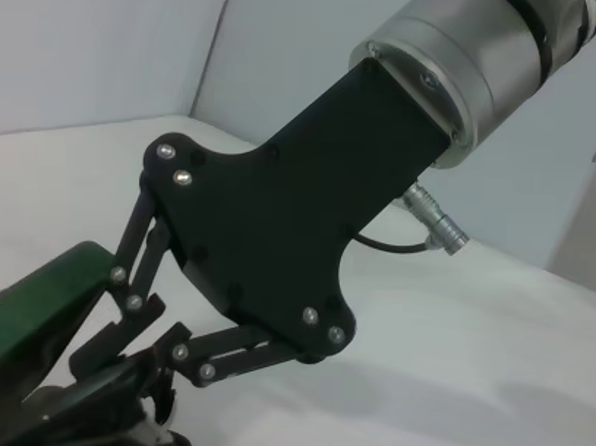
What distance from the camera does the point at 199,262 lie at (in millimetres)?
293

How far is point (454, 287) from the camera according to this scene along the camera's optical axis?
686 mm

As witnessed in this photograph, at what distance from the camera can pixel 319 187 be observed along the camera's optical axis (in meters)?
0.301

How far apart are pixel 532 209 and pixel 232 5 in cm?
35.8

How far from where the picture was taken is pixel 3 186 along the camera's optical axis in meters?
0.565

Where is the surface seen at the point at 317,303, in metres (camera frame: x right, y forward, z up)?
(0.006, 0.296, -0.027)

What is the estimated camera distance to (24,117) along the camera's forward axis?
66.0 centimetres

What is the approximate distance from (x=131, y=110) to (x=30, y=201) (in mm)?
266

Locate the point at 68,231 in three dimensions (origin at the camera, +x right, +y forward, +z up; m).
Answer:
(-0.136, 0.533, -0.005)

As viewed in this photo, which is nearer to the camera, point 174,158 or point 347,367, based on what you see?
point 174,158

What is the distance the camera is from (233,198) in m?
0.297

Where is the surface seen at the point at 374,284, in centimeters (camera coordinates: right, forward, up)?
(5.4, 63.2, -4.4)

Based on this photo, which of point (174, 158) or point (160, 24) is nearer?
point (174, 158)

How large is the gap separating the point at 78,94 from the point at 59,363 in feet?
1.213

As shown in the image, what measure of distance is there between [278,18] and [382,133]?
23.72 inches

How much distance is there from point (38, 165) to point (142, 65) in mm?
203

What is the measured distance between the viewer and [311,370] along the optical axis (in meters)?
0.470

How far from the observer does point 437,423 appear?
0.462 metres

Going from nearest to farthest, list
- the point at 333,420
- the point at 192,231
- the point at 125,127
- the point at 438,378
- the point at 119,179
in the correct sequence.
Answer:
the point at 192,231, the point at 333,420, the point at 438,378, the point at 119,179, the point at 125,127

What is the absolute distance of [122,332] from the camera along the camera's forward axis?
31.2 cm

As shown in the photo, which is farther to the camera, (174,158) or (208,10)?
(208,10)

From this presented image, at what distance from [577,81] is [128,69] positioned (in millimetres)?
396

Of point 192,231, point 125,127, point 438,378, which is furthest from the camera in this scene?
point 125,127
